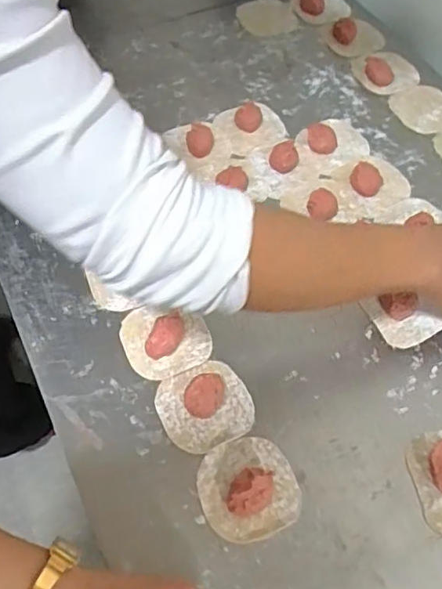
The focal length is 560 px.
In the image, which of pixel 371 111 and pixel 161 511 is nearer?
pixel 161 511

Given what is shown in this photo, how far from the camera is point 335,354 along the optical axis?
1.739ft

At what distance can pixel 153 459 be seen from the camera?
476 mm

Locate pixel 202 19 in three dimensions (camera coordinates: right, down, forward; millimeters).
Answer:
(-26, -383, 764)

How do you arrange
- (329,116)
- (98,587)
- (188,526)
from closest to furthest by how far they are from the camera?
(98,587) < (188,526) < (329,116)

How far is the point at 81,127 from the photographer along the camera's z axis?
0.951 feet

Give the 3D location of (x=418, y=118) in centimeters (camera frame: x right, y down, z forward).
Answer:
(23.9, -21.4, 68.4)

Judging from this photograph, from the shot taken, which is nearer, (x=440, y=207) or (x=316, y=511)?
(x=316, y=511)

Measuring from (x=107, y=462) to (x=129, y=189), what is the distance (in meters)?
0.26

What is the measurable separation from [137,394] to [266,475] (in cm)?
13.2

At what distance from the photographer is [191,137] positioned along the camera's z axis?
2.116ft

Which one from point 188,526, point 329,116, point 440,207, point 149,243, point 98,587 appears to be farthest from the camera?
point 329,116

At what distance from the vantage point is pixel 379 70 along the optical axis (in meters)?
0.72

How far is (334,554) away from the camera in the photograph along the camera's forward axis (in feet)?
1.46

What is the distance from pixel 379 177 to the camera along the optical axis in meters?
0.63

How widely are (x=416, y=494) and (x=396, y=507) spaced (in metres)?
0.02

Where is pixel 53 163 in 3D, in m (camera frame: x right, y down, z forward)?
(-0.090, -0.070, 0.295)

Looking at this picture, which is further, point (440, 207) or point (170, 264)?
point (440, 207)

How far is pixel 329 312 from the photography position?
1.803ft

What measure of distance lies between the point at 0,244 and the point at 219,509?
1.106ft

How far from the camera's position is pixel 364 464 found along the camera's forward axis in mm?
480

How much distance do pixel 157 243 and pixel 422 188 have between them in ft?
1.35

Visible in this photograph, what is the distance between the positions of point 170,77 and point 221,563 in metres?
0.56
